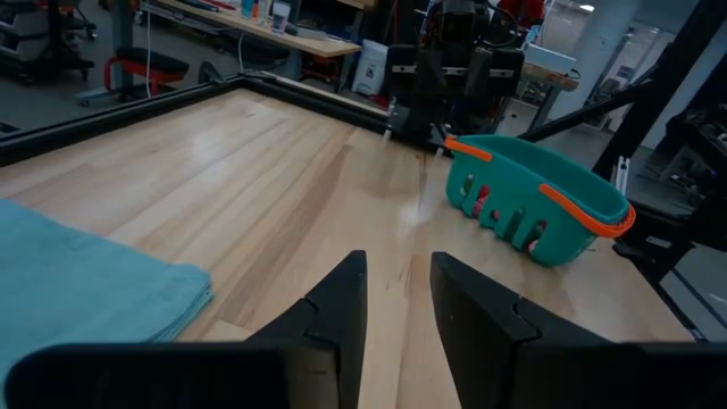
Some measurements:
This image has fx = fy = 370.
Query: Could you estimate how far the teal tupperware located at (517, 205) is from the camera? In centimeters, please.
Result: 45.0 cm
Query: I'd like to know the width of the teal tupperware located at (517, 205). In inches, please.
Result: 8.4 in
